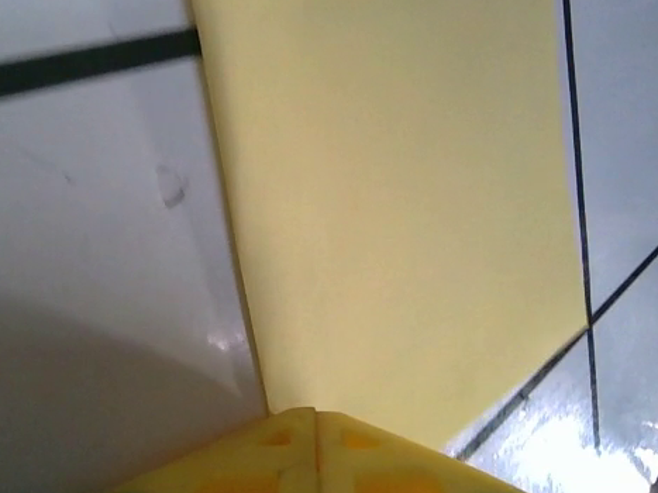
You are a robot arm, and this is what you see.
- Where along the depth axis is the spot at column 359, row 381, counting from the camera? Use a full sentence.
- The photo places the spot at column 359, row 381 at a depth of 4.1 inches.
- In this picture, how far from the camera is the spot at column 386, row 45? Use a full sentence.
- The spot at column 386, row 45 has a depth from the camera of 3.9 inches.
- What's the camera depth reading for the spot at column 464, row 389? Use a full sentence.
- From the viewpoint of this photo, the spot at column 464, row 389 is 5.1 inches away.
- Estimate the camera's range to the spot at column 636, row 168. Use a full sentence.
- The spot at column 636, row 168 sits 7.3 inches from the camera.
